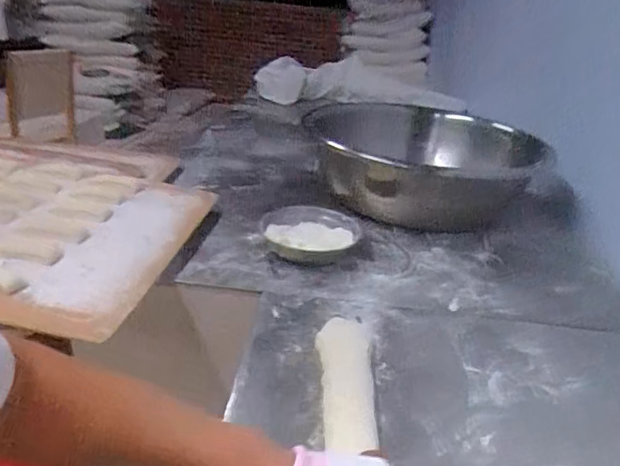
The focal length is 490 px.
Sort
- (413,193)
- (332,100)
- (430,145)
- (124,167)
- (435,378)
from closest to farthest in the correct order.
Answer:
(435,378) < (413,193) < (124,167) < (430,145) < (332,100)

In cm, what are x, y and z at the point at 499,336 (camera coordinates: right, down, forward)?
(34.3, 18.7, 88.8)

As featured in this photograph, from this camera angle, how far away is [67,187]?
120.1 centimetres

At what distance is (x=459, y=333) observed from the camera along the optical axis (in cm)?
88.0

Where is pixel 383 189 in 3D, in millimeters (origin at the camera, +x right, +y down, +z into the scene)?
(197, -118, 1320)

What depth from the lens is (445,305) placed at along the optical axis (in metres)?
0.988

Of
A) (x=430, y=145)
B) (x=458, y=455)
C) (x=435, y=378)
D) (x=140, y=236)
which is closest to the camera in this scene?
(x=458, y=455)

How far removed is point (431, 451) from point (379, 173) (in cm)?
74.9

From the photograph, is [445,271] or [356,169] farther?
[356,169]

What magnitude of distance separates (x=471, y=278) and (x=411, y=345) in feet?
0.981

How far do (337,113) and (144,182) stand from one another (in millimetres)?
1459

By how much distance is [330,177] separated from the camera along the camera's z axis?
150.9 centimetres

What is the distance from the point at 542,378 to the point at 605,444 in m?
0.135

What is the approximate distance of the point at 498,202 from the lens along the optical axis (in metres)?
1.203

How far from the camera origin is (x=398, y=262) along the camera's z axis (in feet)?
3.587

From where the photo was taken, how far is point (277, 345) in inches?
32.39

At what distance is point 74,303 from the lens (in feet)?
2.843

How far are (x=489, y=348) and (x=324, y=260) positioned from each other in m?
0.362

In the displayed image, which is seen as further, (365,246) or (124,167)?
(124,167)

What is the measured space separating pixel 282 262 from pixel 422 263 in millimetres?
318

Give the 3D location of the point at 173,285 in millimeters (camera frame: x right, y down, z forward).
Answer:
(-278, 107, 1003)

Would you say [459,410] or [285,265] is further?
[285,265]

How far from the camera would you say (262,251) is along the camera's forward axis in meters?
1.086
